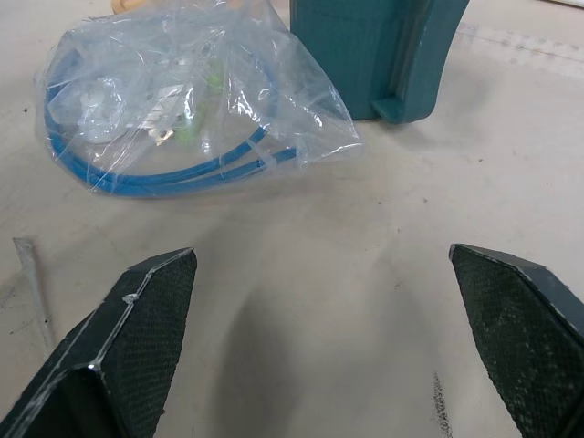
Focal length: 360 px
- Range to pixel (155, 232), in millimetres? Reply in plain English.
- Somewhere near 130 millimetres.
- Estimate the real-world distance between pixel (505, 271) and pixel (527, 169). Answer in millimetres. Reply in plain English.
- They're about 106 millimetres apart.
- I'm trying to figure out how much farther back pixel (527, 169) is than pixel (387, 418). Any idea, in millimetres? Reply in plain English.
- 64 millimetres farther.
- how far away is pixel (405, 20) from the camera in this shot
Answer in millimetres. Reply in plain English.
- Roughly 138 millimetres.
